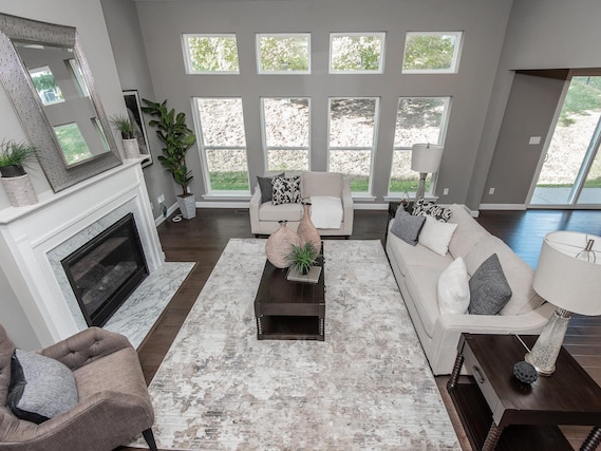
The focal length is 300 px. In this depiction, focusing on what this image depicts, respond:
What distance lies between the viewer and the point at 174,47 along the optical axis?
4.63 m

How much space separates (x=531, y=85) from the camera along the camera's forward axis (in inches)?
177

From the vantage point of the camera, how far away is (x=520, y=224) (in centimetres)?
484

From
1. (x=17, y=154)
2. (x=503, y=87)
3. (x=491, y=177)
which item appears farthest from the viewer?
(x=491, y=177)

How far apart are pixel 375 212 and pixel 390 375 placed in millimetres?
3422

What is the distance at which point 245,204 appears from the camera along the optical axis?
567cm

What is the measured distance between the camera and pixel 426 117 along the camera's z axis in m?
4.94

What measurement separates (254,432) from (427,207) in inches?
112

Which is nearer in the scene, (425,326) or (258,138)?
(425,326)

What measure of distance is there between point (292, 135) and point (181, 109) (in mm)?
1853

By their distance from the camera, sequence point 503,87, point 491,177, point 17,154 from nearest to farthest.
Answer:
1. point 17,154
2. point 503,87
3. point 491,177

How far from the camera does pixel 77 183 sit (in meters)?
2.71

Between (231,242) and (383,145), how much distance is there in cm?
293

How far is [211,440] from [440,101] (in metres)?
5.26

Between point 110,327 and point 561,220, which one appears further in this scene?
point 561,220

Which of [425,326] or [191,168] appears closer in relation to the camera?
[425,326]

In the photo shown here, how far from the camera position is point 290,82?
187 inches

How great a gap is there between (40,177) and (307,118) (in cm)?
366

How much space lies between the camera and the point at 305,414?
212cm

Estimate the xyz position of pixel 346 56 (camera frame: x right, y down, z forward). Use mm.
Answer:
(714, -2576, 4625)

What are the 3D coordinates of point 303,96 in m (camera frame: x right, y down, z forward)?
(0.06, -2.05, 4.85)

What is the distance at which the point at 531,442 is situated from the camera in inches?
72.5

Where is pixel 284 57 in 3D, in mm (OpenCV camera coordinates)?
(-237, -2577, 4679)
